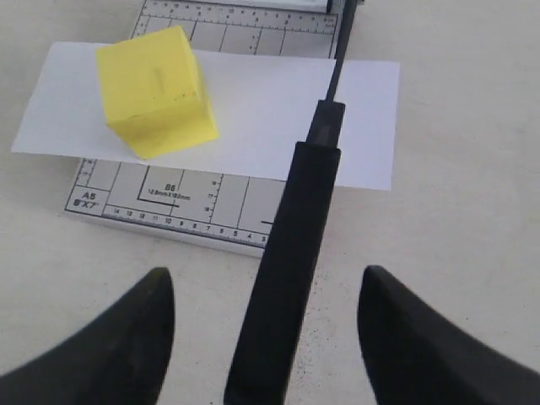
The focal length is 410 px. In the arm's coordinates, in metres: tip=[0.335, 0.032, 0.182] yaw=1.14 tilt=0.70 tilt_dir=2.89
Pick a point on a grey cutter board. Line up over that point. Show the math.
Grey cutter board: pixel (127, 190)
Where the gripper would land: (300, 316)
Offset right in the image ~ -0.122 m
Offset up in the image ~ 0.086 m
Image right, in the arm's axes = (cos(yaw), sin(yaw)) = (cos(1.14), sin(1.14)) = (0.418, 0.909)
Image up, in the arm's axes = (-sin(yaw), cos(yaw)) = (-0.909, 0.418)
Move = offset right * image right + offset up * image up = -0.122 * (0.418, 0.909) + 0.086 * (-0.909, 0.418) = (-0.129, -0.075) m
New position = tip + move = (0.335, 0.032) + (-0.129, -0.075) = (0.206, -0.043) m
Distance to move = sqrt((-0.129)**2 + (-0.075)**2) = 0.149 m
Lined up before moving (within 0.02 m)? 0.149 >= 0.02, so no
